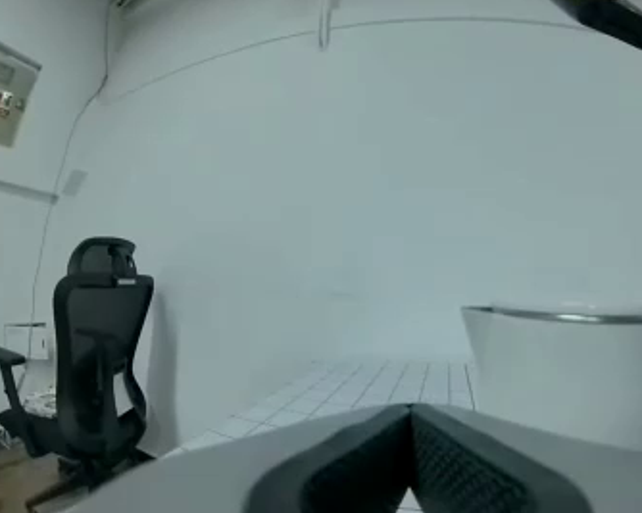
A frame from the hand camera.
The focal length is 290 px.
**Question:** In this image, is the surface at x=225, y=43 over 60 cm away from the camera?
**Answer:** yes

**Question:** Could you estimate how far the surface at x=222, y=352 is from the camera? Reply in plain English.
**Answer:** The distance between the lens and the surface at x=222, y=352 is 112.3 cm.

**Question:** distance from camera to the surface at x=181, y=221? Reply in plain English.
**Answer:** The surface at x=181, y=221 appears at a camera distance of 125.0 cm.

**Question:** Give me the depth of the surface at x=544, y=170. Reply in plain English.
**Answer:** The depth of the surface at x=544, y=170 is 74.9 cm.

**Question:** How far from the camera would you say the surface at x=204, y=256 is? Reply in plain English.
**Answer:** The surface at x=204, y=256 lies at roughly 118.5 cm from the camera.

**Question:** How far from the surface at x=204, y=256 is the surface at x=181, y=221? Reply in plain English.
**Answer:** Between the surface at x=181, y=221 and the surface at x=204, y=256, the distance is 20.6 cm.

